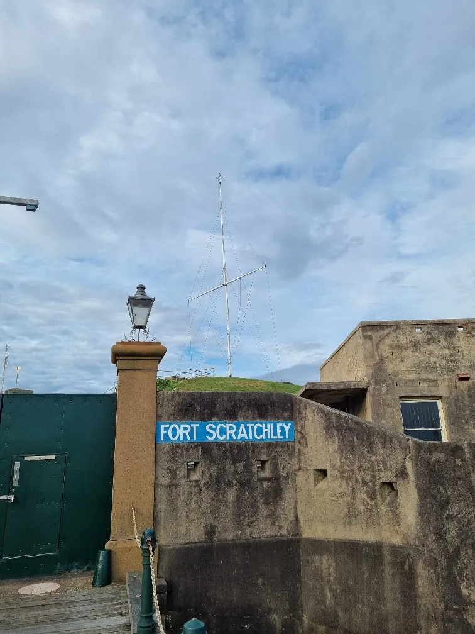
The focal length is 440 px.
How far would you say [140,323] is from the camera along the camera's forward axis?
7859 mm

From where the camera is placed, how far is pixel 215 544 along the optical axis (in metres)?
7.66

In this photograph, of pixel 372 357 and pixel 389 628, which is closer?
pixel 389 628

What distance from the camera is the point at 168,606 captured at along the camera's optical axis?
284 inches

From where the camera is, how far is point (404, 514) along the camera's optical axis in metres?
7.69

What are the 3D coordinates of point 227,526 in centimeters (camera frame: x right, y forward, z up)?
(-18, 780, -370)

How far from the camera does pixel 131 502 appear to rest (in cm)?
726

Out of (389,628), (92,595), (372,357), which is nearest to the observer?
(92,595)

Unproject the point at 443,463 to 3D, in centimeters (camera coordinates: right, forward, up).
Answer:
(360, 772, -257)

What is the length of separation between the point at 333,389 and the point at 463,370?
3454 millimetres

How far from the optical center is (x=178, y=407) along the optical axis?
313 inches

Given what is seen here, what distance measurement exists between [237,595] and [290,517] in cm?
159

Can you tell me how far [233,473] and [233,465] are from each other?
13 cm

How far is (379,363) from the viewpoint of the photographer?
11.6m

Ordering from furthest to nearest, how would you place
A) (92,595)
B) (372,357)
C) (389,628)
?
(372,357) > (389,628) > (92,595)

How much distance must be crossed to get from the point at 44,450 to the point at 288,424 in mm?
4423

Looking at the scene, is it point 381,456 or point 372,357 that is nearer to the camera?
point 381,456

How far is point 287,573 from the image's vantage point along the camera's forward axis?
800 cm

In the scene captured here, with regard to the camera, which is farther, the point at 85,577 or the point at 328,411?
the point at 328,411

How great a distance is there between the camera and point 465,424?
36.8ft

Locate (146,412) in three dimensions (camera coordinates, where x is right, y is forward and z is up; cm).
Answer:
(-159, 766, -166)

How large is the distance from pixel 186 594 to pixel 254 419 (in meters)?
3.09

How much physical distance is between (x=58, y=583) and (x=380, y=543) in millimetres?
5341
